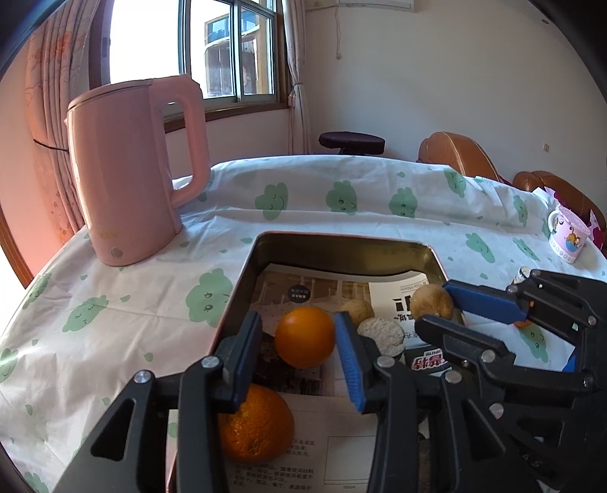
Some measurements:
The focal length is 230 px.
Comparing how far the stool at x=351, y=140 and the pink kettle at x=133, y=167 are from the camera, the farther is the stool.
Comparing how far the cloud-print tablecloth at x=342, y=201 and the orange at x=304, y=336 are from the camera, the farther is the cloud-print tablecloth.
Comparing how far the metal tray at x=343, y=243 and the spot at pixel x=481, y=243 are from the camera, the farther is the spot at pixel x=481, y=243.
